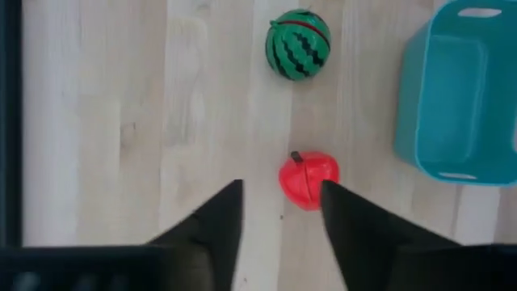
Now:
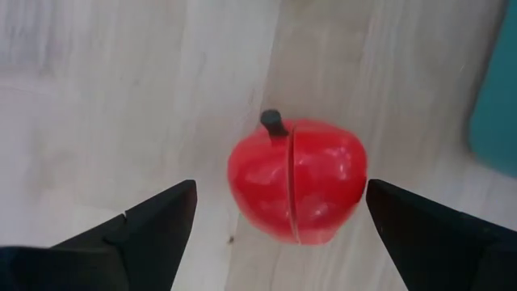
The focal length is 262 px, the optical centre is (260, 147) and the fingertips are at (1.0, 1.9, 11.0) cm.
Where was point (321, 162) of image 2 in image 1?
[318, 171]
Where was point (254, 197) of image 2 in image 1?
[291, 189]
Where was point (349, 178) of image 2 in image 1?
[331, 176]
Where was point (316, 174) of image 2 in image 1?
[316, 176]
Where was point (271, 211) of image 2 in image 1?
[300, 194]
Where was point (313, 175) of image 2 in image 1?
[315, 177]
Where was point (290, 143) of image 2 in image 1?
[304, 164]
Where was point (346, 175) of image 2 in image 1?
[330, 175]
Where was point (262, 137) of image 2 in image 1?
[292, 163]
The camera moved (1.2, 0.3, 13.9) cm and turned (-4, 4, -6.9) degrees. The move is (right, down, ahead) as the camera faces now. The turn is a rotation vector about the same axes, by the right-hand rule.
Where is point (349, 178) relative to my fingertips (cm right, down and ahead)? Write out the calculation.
Same point in image 1: (331, 176)
Lens distortion: small
Without the rotation = (331, 176) rotated by (4, -4, 6.9) degrees = (309, 164)
Disparity in x = 309 − 349 = -40 px
Pixels from centre = 309 − 260 = 49 px
Depth = (focal length × move right − pixels from centre × move ahead) ÷ disparity = (262 × 1.2 − 49 × 13.9) ÷ (-40) = (314.4 − 681.1) ÷ (-40) = -366.7 ÷ (-40) = 9.2 cm
Right of the camera = (x − centre x) × depth ÷ focal length = (349 − 260) × 9.2 ÷ 262 = 3.1 cm
Down from the camera = (y − centre y) × depth ÷ focal length = (178 − 147) × 9.2 ÷ 262 = 1.1 cm
Offset = (right, down, depth) − fingertips = (3.1, 1.1, 9.2) − (1.0, 1.9, 11.0) = (2.1, -0.8, -1.8) cm
Would the fingertips close on that exact spot? maybe
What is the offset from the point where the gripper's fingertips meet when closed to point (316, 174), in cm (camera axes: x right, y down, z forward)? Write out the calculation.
Same point in image 1: (316, 176)
Lens distortion: small, but there's too little parallax to triangulate reliably
Estimated depth ≈ 9.7 cm
Right of the camera = (x − centre x) × depth ÷ focal length = (316 − 260) × 9.7 ÷ 262 = 2.1 cm
Down from the camera = (y − centre y) × depth ÷ focal length = (174 − 147) × 9.7 ÷ 262 = 1.0 cm
Offset = (right, down, depth) − fingertips = (2.1, 1.0, 9.7) − (1.0, 1.9, 11.0) = (1.1, -0.9, -1.3) cm
Would the fingertips close on that exact spot? maybe
